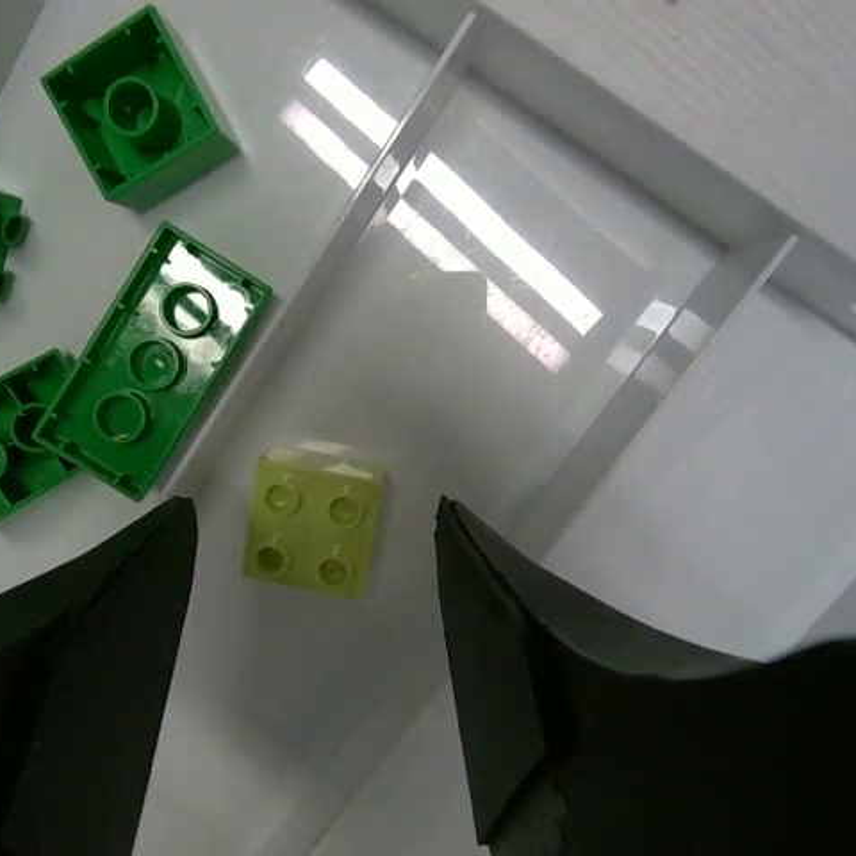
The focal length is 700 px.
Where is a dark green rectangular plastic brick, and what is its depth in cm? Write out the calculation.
Position in the image: (179, 325)
Endpoints: (91, 469), (220, 258)
Size in pixels = √((220 − 91)² + (469 − 258)²) = 247 px
Physical size ≈ 6.3 cm
Depth = focal length × physical size / size in pixels = 700 × 6.3 / 247 = 17.9 cm
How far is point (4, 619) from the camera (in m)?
0.082
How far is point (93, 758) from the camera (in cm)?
8.9
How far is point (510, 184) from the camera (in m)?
0.175
